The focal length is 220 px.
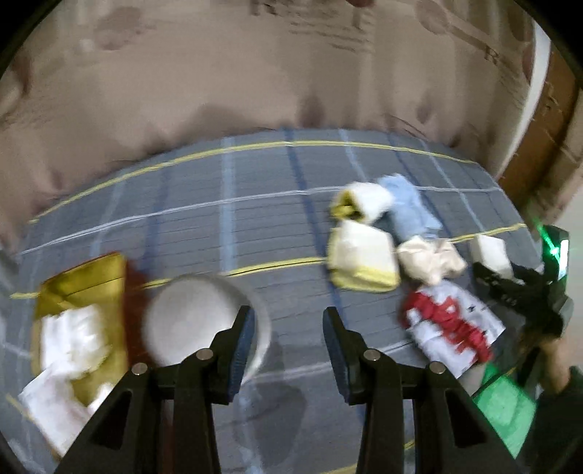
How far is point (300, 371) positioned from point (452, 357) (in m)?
0.147

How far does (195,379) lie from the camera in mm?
61

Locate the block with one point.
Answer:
[487, 252]

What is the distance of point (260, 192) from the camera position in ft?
0.957

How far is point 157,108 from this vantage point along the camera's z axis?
25.7 centimetres

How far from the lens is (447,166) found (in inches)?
14.66

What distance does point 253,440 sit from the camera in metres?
0.138

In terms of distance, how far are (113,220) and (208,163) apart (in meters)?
0.178

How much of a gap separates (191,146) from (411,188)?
1.175 feet

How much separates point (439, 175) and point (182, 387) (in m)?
0.485

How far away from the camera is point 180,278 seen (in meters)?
0.181

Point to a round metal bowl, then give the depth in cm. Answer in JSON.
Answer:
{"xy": [196, 321], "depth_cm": 15.9}

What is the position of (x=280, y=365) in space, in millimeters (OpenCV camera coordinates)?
(-7, 101, 179)

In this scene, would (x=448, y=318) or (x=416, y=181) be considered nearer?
(x=448, y=318)

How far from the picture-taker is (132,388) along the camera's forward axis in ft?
0.169

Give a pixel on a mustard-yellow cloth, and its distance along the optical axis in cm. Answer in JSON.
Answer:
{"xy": [347, 207], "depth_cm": 25.1}

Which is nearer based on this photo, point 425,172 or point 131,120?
point 131,120

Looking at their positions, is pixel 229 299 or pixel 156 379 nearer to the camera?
pixel 156 379

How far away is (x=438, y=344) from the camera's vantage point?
16.5 centimetres

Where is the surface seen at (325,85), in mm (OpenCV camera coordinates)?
(63, -275, 293)
